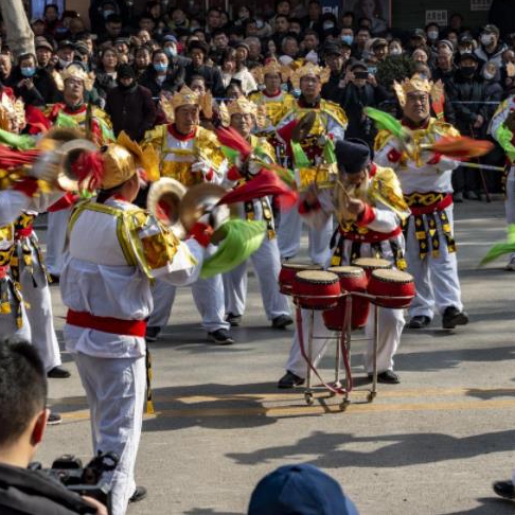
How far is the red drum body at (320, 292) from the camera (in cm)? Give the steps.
Endpoints: (294, 290), (342, 290)
Real size ≈ 27.3 cm
Apparent size = 342 - 294 = 48 px
Focal length ≈ 1510 px
Depth = focal length × real size / apparent size = 1510 × 27.3 / 48 = 858.8 cm
